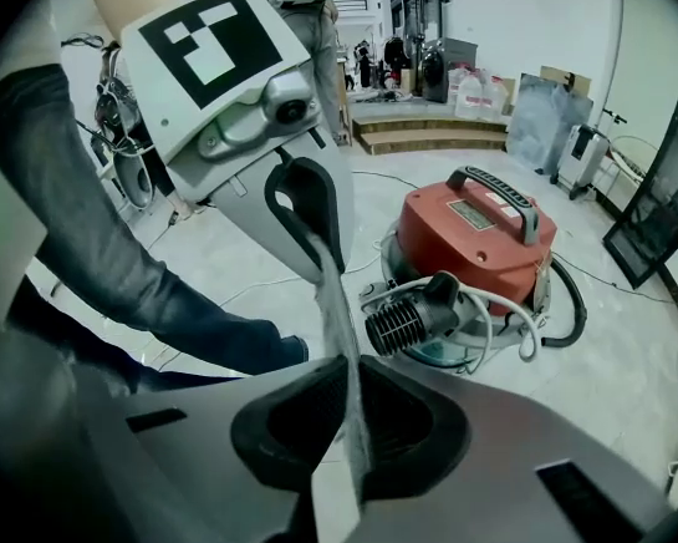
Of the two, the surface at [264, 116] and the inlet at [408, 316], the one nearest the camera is the surface at [264, 116].
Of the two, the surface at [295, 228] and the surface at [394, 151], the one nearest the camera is the surface at [295, 228].
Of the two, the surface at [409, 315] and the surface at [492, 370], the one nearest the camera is the surface at [409, 315].
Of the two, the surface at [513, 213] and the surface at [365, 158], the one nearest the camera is the surface at [513, 213].
